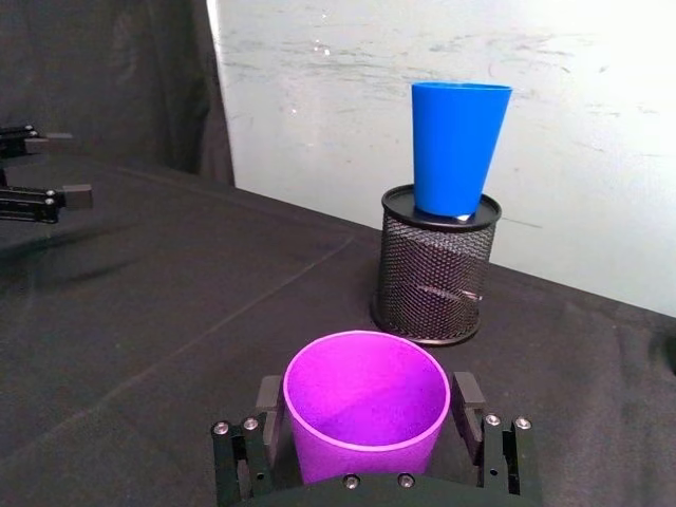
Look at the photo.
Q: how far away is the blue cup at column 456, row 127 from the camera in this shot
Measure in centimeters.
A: 25.1
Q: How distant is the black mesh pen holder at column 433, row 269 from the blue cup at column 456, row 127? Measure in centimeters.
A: 9.3
